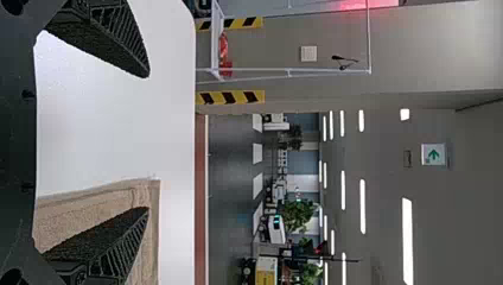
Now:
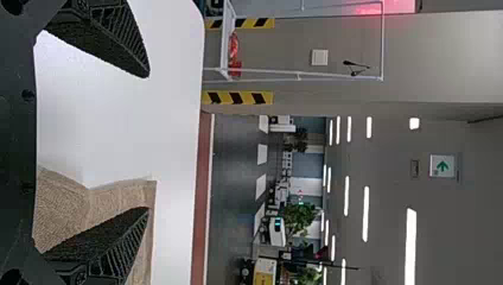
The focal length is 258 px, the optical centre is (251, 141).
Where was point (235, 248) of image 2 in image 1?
[235, 248]
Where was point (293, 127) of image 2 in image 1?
[287, 125]
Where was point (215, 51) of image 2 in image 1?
[205, 52]
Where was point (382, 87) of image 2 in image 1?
[372, 79]
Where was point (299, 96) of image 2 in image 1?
[290, 93]
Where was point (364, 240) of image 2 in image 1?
[363, 232]
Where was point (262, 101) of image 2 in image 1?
[255, 99]
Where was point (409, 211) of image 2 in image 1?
[405, 201]
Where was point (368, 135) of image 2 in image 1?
[360, 129]
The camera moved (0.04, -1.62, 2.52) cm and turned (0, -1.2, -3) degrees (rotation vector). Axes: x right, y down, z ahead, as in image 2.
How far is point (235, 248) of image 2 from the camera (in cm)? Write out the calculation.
Same point in image 1: (235, 248)
Lens distortion: small
With the camera's turn undone = (235, 248) rotated by (0, 1.2, 3) degrees = (235, 247)
Parallax in y = 247 - 248 = -1 px, too small to triangulate
Depth by eye ≈ 464.6 cm
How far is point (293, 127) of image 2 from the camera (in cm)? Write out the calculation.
Same point in image 1: (287, 125)
Lens distortion: small
With the camera's turn undone = (287, 125) rotated by (0, 1.2, 3) degrees = (293, 127)
Parallax in x = 293 - 293 = 0 px, too small to triangulate
Depth by eye ≈ 926.9 cm
